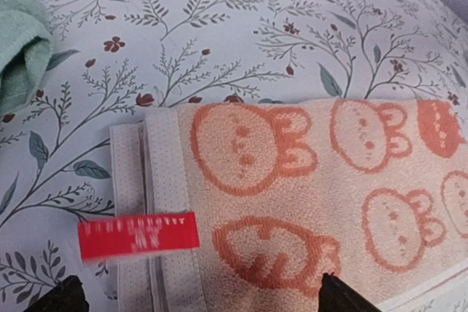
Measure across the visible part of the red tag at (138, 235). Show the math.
Physical span ≈ 1.4 cm
Opposite edges: (136, 215), (140, 254)
Apparent span = √((140 - 136)² + (254 - 215)²) = 39 px
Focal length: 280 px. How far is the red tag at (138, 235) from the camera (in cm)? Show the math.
Distance from the camera = focal length · physical span / apparent span = 280 · 1.4 / 39 = 10.1 cm
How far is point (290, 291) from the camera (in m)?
0.11
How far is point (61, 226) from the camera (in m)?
0.13
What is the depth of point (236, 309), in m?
0.11
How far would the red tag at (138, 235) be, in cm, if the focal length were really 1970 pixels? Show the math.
Distance from the camera = focal length · physical span / apparent span = 1970 · 1.4 / 39 = 70.7 cm
